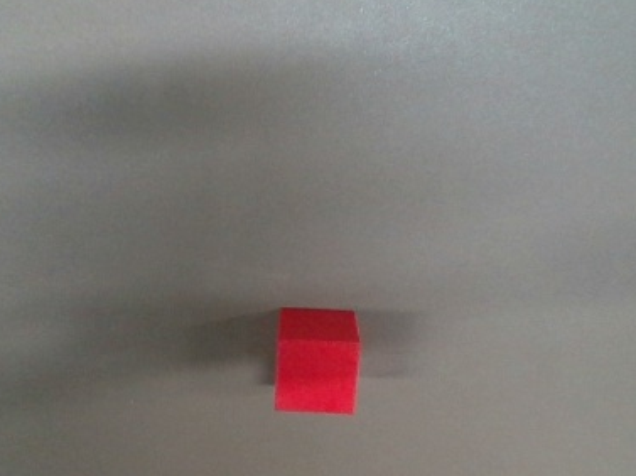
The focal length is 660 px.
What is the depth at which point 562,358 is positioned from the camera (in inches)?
12.43

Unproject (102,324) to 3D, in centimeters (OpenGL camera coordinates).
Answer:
(-10.3, -4.1, -30.5)

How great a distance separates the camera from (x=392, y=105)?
280 mm

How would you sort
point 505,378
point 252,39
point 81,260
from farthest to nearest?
point 505,378 → point 81,260 → point 252,39

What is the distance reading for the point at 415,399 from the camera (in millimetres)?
320

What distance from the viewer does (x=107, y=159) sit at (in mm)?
283

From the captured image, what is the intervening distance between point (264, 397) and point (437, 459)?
0.095m

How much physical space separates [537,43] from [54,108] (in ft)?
0.667

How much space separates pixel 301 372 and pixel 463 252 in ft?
0.300

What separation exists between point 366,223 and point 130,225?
0.348 ft

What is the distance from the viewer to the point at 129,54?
0.891ft

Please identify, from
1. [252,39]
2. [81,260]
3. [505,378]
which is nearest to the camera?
[252,39]

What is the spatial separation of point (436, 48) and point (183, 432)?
0.216 metres

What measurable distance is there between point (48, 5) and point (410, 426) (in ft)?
0.826

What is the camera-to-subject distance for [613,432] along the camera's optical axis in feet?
1.076

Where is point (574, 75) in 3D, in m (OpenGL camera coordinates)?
(0.106, 0.067, -0.279)

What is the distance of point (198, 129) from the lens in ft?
0.922

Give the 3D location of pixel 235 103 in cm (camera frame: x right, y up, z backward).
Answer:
(-3.5, 5.6, -27.9)

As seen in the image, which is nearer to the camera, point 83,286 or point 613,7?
point 613,7

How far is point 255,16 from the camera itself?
0.882 feet

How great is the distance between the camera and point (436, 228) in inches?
11.65

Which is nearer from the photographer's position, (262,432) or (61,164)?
(61,164)
